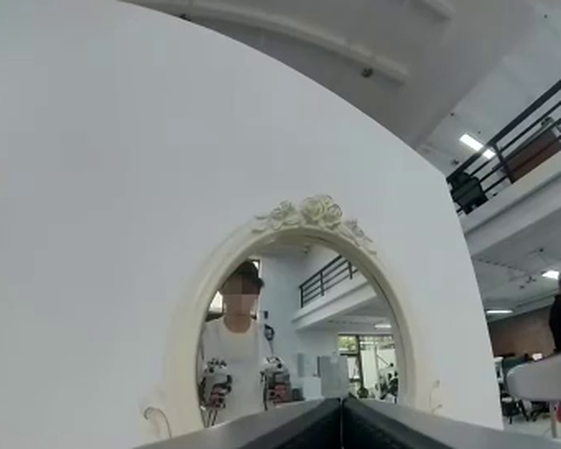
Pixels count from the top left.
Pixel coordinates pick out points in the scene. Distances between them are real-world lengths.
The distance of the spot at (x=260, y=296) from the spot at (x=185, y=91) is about 25.1 inches.
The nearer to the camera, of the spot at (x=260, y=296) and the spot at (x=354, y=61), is the spot at (x=260, y=296).
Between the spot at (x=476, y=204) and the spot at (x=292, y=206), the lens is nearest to the spot at (x=292, y=206).
